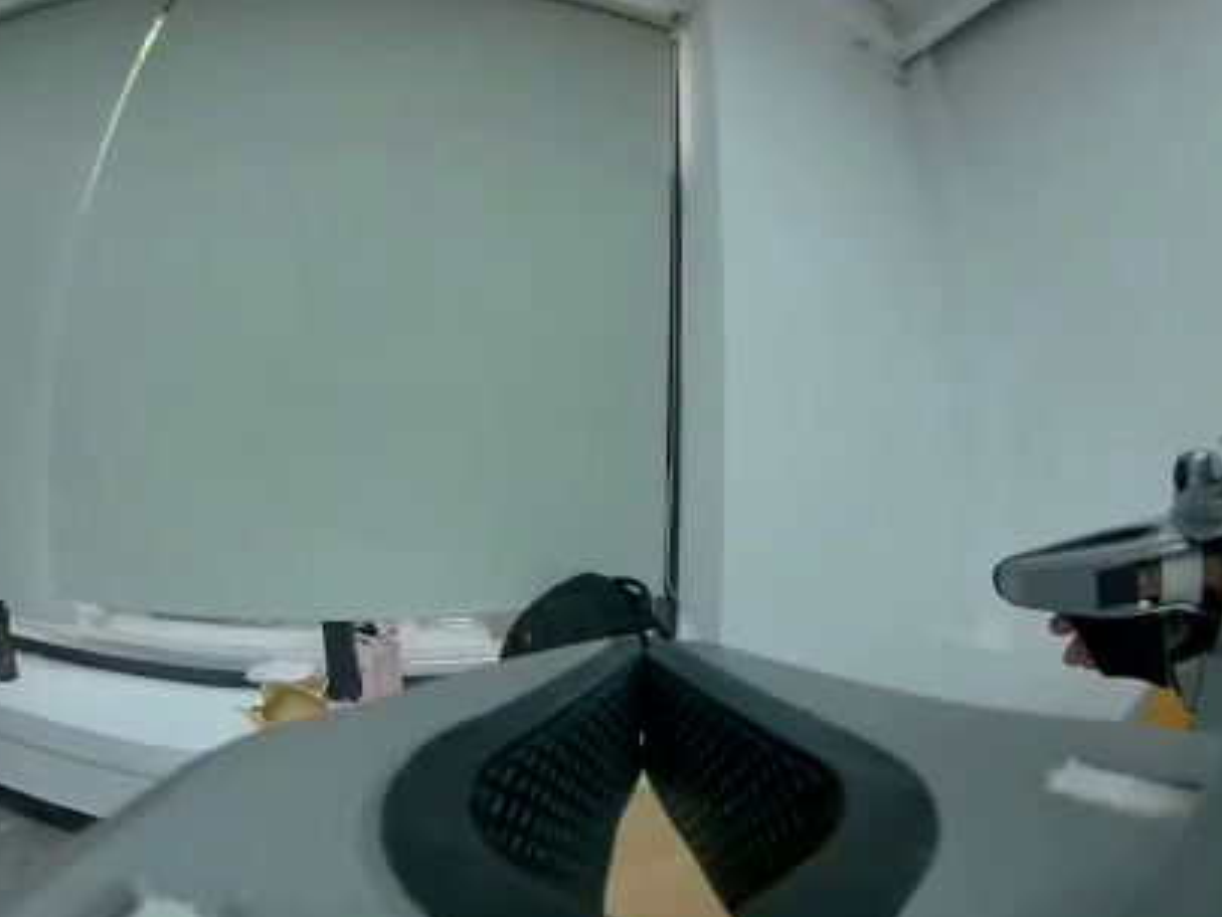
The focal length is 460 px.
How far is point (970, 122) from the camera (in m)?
1.334
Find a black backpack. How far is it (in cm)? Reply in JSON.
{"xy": [589, 604], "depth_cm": 98.9}
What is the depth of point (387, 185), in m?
1.013
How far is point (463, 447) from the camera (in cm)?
107.5
